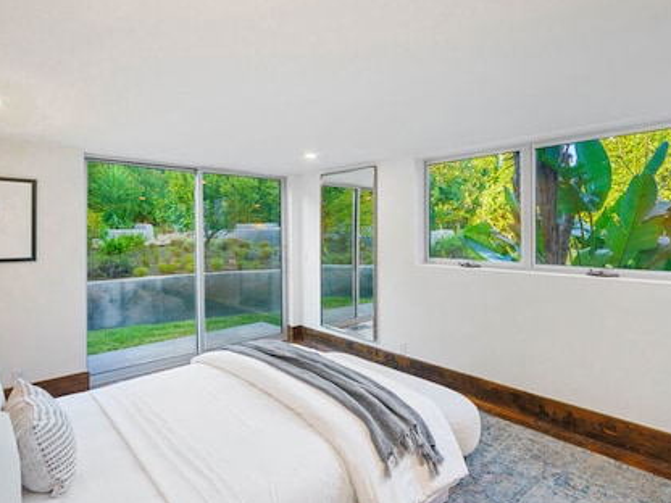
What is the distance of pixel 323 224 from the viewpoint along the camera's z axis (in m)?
5.24

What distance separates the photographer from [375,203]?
446 centimetres

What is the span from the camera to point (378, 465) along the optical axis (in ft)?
5.54

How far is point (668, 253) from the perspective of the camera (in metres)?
2.42

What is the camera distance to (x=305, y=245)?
5.51m

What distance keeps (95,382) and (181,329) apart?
904 millimetres

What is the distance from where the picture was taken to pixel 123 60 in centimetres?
199

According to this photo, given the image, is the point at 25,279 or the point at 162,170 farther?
the point at 162,170

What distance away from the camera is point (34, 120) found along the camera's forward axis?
310 centimetres

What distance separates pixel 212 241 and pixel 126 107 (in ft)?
7.89

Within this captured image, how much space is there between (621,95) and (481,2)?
1.37 metres

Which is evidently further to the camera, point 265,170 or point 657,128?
point 265,170

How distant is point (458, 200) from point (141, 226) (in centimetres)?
334

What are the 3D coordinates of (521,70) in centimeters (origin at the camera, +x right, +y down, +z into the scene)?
(92, -89, 181)

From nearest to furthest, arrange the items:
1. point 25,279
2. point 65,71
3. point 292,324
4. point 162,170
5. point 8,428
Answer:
point 8,428, point 65,71, point 25,279, point 162,170, point 292,324

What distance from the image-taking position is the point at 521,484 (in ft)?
7.19

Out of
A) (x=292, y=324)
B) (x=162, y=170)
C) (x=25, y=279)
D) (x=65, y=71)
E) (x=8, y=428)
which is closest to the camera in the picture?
(x=8, y=428)

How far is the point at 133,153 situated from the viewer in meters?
4.21

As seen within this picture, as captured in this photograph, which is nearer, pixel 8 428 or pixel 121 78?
pixel 8 428

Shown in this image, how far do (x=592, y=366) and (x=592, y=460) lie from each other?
628 mm

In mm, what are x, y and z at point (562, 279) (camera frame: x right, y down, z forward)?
(1756, 218, 2813)

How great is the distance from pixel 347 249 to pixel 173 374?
2792 mm

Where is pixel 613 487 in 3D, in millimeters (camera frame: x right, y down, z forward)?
(1622, 1375, 2085)
